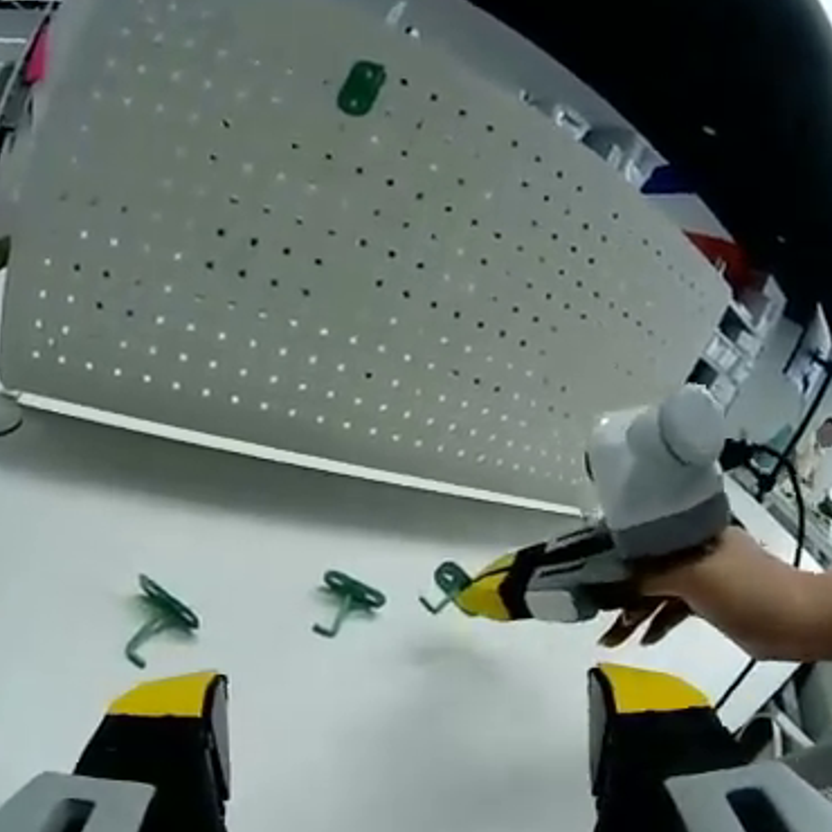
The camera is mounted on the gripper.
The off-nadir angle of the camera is 69°.
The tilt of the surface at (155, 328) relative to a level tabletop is 90°.
